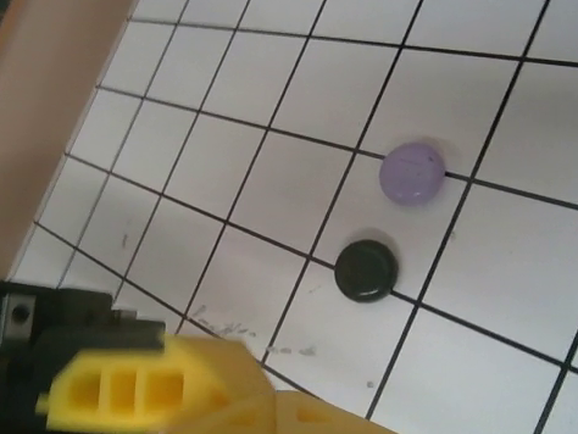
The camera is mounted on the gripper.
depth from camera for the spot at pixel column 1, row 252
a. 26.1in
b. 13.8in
a
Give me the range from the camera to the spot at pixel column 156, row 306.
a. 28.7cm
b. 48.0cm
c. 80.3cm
b
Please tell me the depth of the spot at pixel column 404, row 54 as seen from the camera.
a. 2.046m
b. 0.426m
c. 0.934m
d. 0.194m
b
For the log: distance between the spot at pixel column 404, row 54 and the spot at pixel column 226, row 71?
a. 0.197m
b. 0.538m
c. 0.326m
a
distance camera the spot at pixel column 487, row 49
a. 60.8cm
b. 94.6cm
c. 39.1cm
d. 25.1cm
c
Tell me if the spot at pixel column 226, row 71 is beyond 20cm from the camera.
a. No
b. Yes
b
